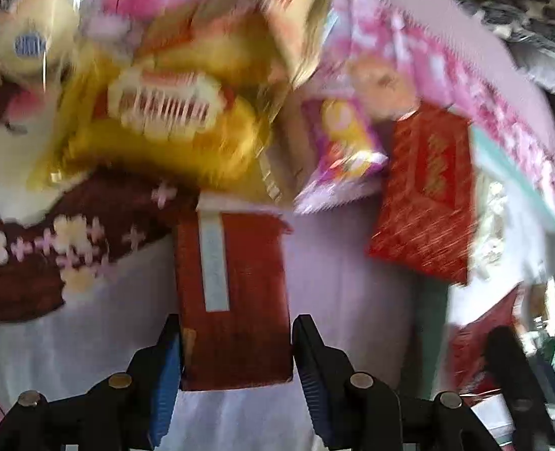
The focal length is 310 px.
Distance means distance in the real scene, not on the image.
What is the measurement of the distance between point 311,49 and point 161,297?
0.124 m

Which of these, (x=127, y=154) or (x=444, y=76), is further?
(x=444, y=76)

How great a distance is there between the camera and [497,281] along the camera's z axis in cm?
21.0

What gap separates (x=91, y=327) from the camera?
10.6cm

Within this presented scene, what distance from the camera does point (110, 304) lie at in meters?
0.112

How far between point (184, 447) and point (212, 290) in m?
0.079

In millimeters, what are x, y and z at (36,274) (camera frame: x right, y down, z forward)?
(-102, 20, 101)

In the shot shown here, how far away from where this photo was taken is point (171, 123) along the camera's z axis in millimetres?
94

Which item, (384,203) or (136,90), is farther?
(384,203)

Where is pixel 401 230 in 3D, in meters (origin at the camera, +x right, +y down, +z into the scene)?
(0.061, 0.002, 0.143)

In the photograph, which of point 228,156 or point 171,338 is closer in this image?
point 171,338

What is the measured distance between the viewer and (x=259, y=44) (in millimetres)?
110

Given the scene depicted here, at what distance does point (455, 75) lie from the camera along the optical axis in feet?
0.898

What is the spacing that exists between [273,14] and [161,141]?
69 millimetres

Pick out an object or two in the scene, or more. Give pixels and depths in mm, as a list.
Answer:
- yellow soft-bread bag (162, 134): 94 mm

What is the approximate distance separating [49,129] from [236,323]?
128 millimetres

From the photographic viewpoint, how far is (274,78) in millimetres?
115

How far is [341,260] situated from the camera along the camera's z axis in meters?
0.156
